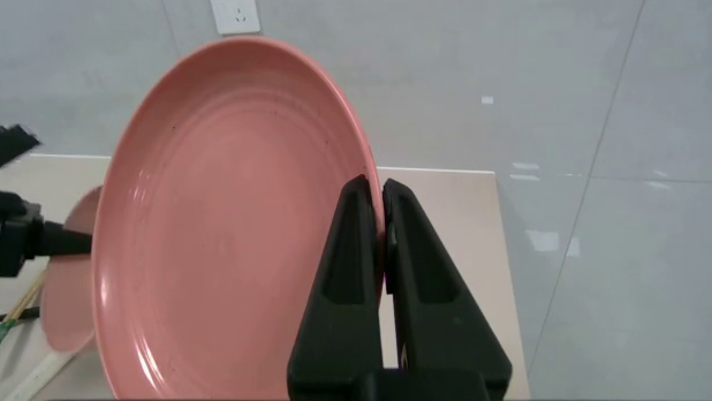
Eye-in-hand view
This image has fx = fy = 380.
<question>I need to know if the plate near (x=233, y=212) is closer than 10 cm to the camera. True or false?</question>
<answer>False.</answer>
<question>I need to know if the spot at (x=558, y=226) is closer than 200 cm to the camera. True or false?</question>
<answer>True.</answer>
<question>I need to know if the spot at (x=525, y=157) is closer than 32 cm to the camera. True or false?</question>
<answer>False.</answer>
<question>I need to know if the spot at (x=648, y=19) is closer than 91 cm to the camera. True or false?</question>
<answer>True.</answer>
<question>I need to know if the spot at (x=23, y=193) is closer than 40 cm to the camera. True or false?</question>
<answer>False.</answer>
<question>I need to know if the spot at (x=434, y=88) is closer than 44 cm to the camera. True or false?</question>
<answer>False.</answer>
